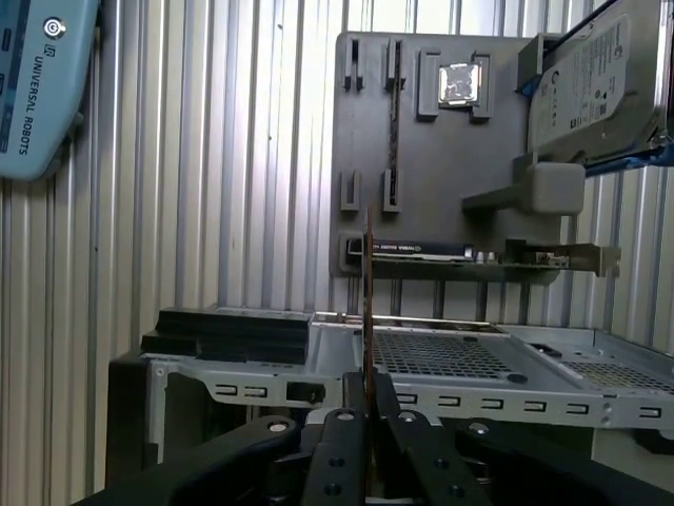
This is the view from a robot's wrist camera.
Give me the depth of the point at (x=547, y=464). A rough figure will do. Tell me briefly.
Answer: Roughly 9 cm.
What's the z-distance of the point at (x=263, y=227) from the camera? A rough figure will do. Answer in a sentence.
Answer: I'd estimate 37 cm.
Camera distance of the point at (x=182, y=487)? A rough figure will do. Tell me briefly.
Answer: Looks like 8 cm.
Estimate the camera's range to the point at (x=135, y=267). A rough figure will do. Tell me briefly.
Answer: Close to 37 cm.
